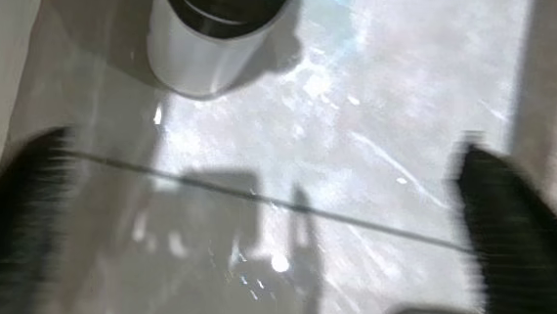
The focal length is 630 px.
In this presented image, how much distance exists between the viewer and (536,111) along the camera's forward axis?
0.413 meters

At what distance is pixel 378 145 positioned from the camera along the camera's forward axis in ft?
1.358

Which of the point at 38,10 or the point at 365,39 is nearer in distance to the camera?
the point at 38,10

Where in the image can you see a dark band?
(216,7)

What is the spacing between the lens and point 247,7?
22.9 cm

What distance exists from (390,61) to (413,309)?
6.32 inches

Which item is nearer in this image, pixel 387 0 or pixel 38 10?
pixel 38 10

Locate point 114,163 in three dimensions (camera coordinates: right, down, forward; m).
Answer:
(-0.100, 0.004, 0.372)

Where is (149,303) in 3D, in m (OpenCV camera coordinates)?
(-0.079, 0.088, 0.369)

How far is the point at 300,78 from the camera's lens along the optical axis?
406 millimetres

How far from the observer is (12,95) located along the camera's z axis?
0.360 metres

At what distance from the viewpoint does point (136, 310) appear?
1.201 ft

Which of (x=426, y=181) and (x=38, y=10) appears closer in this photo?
(x=38, y=10)

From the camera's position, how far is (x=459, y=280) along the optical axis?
421 millimetres

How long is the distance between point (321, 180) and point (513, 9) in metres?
0.177

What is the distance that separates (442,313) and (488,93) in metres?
0.148

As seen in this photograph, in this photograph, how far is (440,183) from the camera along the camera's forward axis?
0.422m

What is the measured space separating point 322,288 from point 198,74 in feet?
0.513
